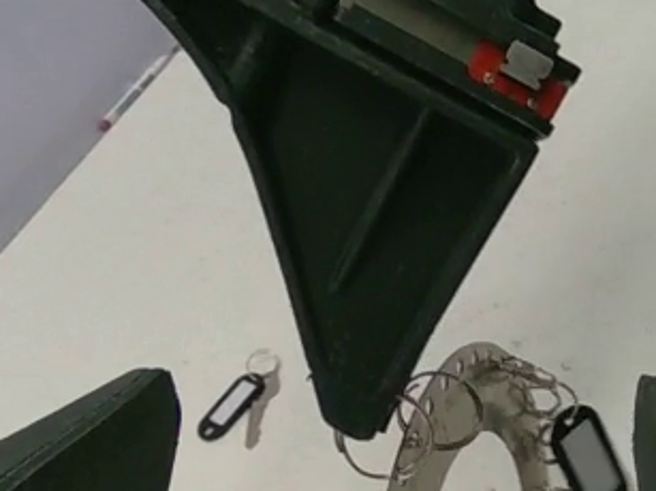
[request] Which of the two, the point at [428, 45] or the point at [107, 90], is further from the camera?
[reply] That would be the point at [107, 90].
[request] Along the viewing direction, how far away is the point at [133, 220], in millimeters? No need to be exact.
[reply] Somewhere near 757 mm.
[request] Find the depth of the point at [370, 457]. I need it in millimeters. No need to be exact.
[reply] 462 mm, roughly.
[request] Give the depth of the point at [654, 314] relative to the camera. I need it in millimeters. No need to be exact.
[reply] Looks like 450 mm.
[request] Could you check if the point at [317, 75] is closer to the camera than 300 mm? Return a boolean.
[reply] true
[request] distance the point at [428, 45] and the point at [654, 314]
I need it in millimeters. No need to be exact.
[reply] Estimated: 313 mm.
